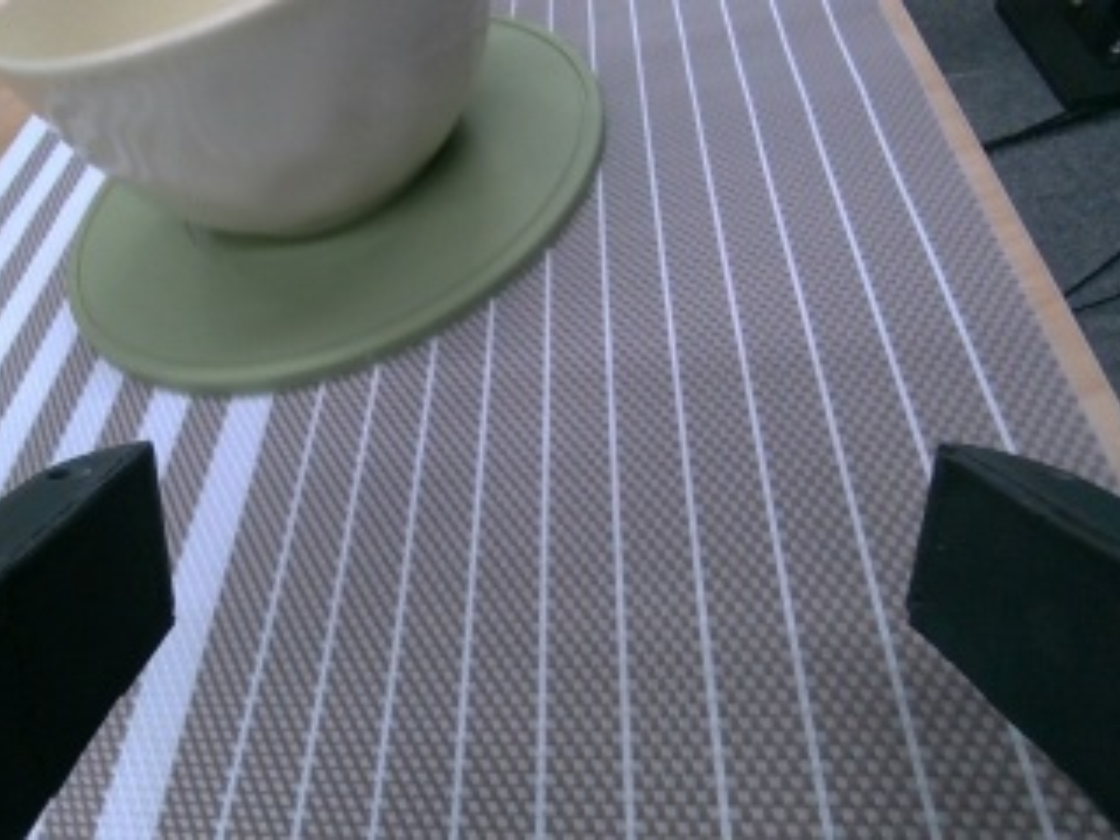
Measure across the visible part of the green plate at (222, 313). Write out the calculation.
Actual size ≈ 14.5 cm
Opposite edges: (88, 338), (600, 121)
Size in the image = √((600 - 88)² + (338 - 121)²) = 556 px
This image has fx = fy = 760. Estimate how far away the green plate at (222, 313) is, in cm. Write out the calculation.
Depth = focal length · actual size / size in the image = 760 · 14.5 / 556 = 19.8 cm
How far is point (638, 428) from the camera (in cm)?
14.5
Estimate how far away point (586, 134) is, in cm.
19.6
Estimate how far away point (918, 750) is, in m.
0.104
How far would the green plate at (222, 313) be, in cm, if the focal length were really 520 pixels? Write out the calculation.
Depth = focal length · actual size / size in the image = 520 · 14.5 / 556 = 13.6 cm
